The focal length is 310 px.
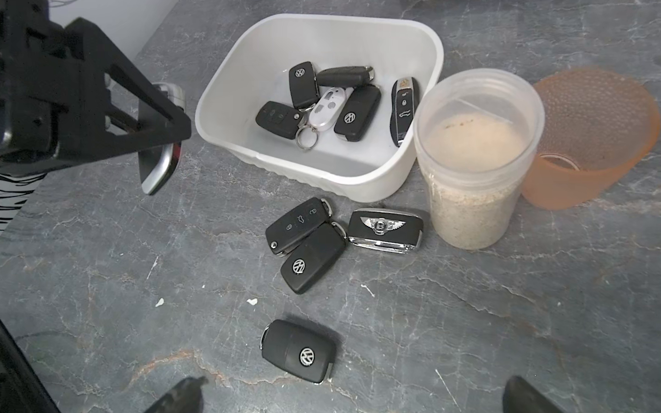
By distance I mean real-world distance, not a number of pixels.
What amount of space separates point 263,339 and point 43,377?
0.293 metres

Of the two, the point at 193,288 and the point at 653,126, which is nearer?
the point at 653,126

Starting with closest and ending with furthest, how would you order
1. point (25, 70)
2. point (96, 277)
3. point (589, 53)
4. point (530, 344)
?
point (25, 70)
point (530, 344)
point (589, 53)
point (96, 277)

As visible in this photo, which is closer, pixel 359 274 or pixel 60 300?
pixel 359 274

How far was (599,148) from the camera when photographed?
0.214 metres

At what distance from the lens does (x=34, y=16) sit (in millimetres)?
152

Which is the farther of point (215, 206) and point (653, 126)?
point (215, 206)

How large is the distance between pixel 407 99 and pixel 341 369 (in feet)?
0.794

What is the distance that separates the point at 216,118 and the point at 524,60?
13.03 inches

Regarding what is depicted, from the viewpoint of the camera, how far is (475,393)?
21.1 centimetres

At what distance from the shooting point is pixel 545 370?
201 millimetres

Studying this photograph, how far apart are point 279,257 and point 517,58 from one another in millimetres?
304

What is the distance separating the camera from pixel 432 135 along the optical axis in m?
0.165

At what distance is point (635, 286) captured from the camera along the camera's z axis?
19.8cm

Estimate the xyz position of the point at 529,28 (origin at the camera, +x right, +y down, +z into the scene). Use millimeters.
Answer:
(207, -172, 305)

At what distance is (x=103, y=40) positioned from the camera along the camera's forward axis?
170 millimetres

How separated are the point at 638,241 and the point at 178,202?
457mm

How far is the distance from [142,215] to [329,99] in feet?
0.915

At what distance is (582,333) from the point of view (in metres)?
0.200

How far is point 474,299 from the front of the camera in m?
0.234

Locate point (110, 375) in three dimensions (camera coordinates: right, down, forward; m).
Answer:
(-0.228, 0.165, 0.339)

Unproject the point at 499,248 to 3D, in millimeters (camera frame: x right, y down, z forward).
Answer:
(137, 32, 241)

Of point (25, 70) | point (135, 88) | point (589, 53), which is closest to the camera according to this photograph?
point (25, 70)
